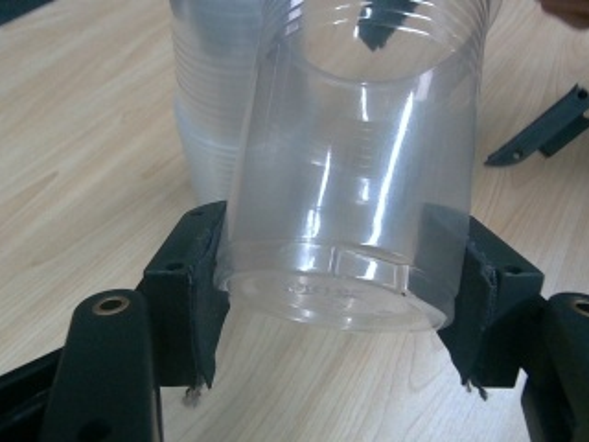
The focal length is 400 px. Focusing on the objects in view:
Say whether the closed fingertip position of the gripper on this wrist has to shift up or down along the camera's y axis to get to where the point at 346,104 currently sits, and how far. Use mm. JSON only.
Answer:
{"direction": "up", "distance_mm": 30}

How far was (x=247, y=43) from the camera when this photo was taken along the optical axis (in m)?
0.15

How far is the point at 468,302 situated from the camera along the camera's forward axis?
0.263 feet

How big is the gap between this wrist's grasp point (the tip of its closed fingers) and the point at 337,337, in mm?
130

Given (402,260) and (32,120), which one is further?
(32,120)

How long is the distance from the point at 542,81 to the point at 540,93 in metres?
0.02

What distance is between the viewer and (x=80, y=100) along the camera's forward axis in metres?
0.33

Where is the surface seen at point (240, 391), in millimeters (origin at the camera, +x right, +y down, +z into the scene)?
(-29, 90, 210)

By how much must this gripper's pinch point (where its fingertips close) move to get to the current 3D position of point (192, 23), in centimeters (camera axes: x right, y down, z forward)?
(-4.6, -8.2, 3.5)

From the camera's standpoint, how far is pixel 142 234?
26.0 cm

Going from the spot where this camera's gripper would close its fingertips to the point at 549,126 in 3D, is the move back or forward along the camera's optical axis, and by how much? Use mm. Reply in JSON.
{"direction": "forward", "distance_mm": 28}

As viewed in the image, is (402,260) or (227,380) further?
(227,380)

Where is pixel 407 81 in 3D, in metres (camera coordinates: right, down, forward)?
(0.022, -0.027, 0.077)

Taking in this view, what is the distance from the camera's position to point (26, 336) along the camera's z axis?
220mm

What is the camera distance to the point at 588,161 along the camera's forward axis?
31.7 cm

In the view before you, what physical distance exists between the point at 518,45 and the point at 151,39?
362 mm

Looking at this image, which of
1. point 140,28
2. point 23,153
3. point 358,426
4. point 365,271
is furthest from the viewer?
point 140,28

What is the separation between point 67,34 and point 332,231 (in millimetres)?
423

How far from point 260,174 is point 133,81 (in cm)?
31.8

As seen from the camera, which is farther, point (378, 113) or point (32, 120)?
point (32, 120)

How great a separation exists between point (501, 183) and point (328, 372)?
0.633ft

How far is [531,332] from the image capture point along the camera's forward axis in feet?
0.24

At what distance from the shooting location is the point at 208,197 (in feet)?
0.73

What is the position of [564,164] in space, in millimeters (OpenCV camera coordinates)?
(210, -44, 313)

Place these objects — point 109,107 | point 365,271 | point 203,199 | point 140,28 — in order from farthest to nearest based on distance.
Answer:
point 140,28
point 109,107
point 203,199
point 365,271

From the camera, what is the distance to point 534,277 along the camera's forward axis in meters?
0.07

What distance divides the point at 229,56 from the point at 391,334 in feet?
0.56
